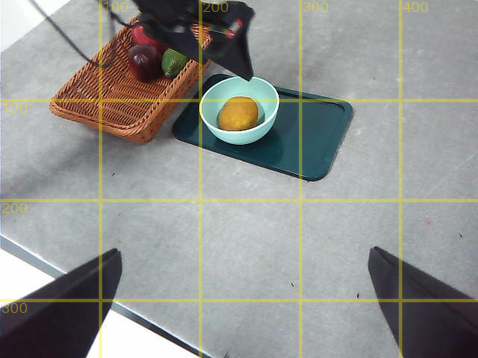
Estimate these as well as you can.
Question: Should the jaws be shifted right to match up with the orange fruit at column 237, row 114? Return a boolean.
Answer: False

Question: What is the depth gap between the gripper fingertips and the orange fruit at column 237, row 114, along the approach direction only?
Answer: 398 mm

